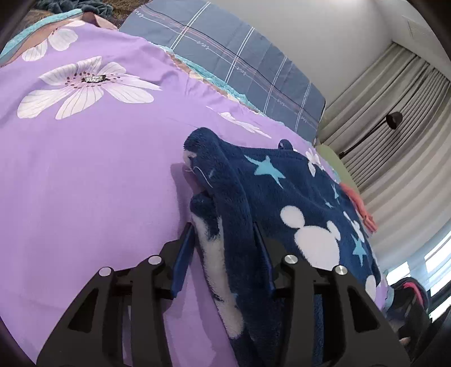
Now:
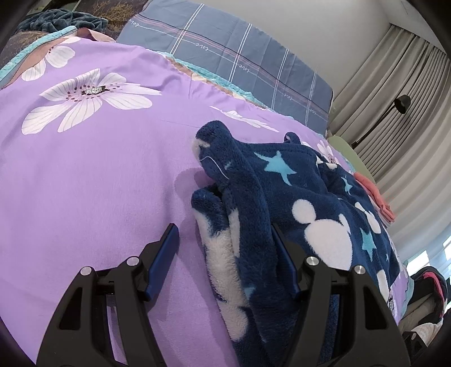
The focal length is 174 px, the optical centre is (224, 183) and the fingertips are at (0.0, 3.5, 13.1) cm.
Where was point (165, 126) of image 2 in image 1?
[166, 123]
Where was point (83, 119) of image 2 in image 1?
[84, 108]
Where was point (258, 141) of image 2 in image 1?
[250, 146]
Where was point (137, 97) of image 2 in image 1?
[138, 90]
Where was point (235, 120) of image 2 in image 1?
[230, 122]
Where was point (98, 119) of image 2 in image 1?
[98, 109]
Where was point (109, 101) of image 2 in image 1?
[111, 92]
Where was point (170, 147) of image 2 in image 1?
[172, 144]
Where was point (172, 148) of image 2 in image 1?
[174, 146]
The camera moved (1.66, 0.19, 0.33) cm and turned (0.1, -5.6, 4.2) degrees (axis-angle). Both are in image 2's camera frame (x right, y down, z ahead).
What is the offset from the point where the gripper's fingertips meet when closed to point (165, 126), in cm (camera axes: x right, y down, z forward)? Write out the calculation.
Match in image 1: (166, 123)
Lens distortion: too large to triangulate
Depth ≈ 18.7 cm
Right of the camera ≈ -6.9 cm
Down from the camera ≈ -6.7 cm
Offset = (right, down, depth) − fingertips = (-6.9, -6.7, 18.7) − (0.0, 3.5, 13.1) = (-6.9, -10.2, 5.6) cm
Between the fingers? no
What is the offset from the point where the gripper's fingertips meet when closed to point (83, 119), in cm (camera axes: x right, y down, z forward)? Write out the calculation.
Match in image 1: (84, 108)
Lens distortion: too large to triangulate
Depth ≈ 13.7 cm
Right of the camera ≈ -15.8 cm
Down from the camera ≈ -7.1 cm
Offset = (right, down, depth) − fingertips = (-15.8, -7.1, 13.7) − (0.0, 3.5, 13.1) = (-15.8, -10.6, 0.6) cm
Between the fingers? no
